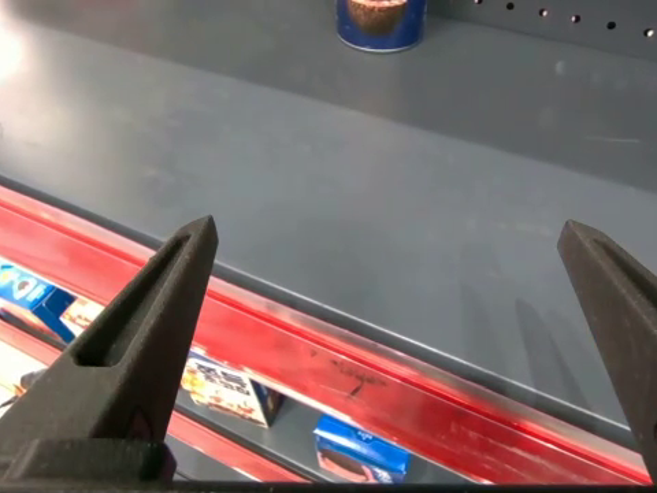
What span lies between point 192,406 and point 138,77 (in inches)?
15.93

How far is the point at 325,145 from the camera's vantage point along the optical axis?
254 mm

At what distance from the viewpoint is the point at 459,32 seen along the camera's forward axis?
0.336 m

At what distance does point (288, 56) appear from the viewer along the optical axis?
321 millimetres

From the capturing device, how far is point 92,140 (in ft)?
0.852

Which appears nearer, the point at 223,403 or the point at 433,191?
the point at 433,191

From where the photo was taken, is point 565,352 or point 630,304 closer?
point 630,304

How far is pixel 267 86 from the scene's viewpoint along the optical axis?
0.295 meters

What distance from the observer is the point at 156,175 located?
0.241 m

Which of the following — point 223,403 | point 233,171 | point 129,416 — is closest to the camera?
point 129,416

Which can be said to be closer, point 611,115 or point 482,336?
point 482,336

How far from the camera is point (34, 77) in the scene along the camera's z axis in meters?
0.299

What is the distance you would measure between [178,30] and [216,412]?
42.0 cm

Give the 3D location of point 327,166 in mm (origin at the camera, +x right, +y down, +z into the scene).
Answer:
(0, -43, 243)

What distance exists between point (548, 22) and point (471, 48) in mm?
68

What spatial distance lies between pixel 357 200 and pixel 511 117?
12.3cm

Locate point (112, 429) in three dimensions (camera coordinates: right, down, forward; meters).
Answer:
(-0.033, 0.028, 0.070)

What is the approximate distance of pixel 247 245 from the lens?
0.685 feet

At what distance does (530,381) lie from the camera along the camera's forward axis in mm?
167

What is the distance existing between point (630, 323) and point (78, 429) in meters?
0.100

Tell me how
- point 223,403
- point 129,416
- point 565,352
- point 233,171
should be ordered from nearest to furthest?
1. point 129,416
2. point 565,352
3. point 233,171
4. point 223,403

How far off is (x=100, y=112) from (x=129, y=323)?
9.00 inches

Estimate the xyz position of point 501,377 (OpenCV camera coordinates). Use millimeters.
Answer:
(68, 51, 170)
